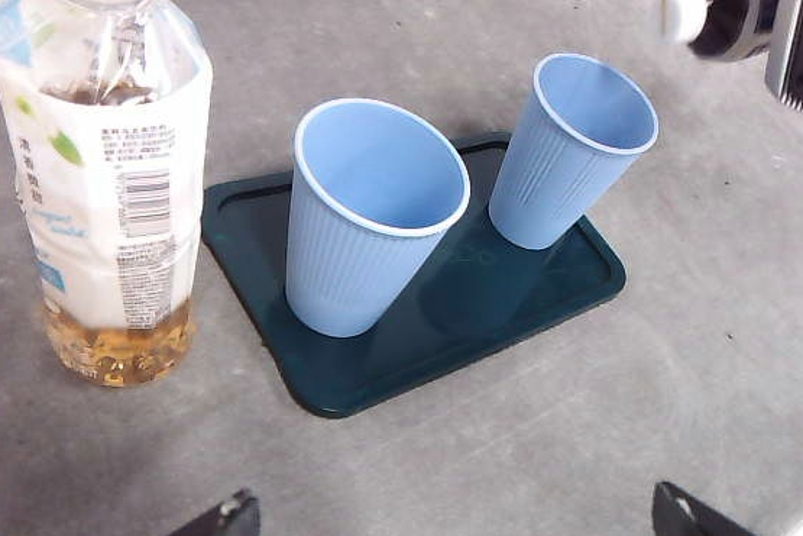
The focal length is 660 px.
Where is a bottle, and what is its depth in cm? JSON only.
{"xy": [104, 78], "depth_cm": 19.1}
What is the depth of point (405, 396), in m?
0.376
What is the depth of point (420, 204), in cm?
35.5
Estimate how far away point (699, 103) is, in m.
0.675
